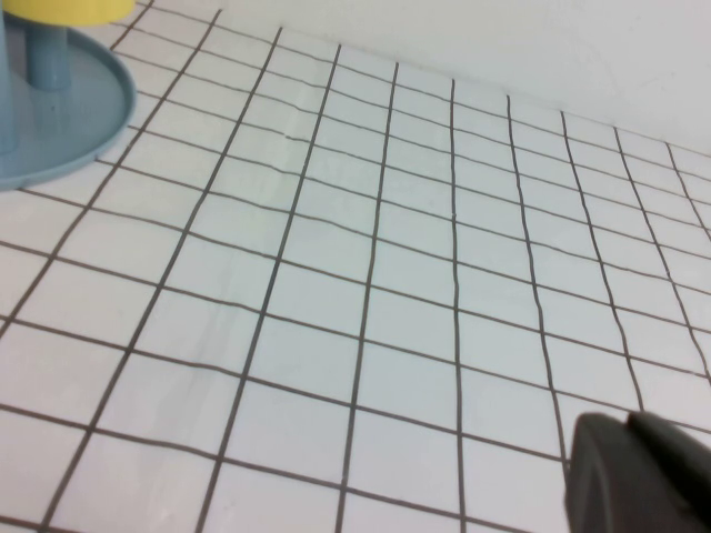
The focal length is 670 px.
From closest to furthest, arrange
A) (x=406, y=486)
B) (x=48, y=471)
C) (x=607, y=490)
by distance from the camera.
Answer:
(x=607, y=490) < (x=48, y=471) < (x=406, y=486)

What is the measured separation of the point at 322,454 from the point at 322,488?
0.014 metres

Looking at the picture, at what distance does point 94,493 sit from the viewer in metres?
0.238

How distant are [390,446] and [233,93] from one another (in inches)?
10.38

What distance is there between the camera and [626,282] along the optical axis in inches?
16.29

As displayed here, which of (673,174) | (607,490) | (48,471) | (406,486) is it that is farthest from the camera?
(673,174)

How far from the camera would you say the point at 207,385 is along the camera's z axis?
0.281 metres

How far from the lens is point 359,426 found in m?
0.288

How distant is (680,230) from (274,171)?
11.32 inches

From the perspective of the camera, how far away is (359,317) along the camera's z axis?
0.332m

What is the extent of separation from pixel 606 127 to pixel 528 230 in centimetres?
19.3

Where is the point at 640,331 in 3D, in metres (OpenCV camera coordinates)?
(0.163, 0.029, 0.385)

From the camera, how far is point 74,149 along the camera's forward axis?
356 millimetres

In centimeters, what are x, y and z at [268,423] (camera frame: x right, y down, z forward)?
(-3.5, 5.8, 27.6)

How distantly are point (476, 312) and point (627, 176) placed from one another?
0.750 feet

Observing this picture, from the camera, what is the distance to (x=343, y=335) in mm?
321

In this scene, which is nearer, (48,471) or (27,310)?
(48,471)

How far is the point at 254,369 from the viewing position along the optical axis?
0.293 m

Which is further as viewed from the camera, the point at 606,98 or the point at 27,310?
the point at 606,98

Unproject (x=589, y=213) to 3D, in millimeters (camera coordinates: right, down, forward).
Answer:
(160, -46, 459)

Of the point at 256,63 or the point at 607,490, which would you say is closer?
the point at 607,490

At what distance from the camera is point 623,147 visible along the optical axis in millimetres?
543

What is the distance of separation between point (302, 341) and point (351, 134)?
184mm
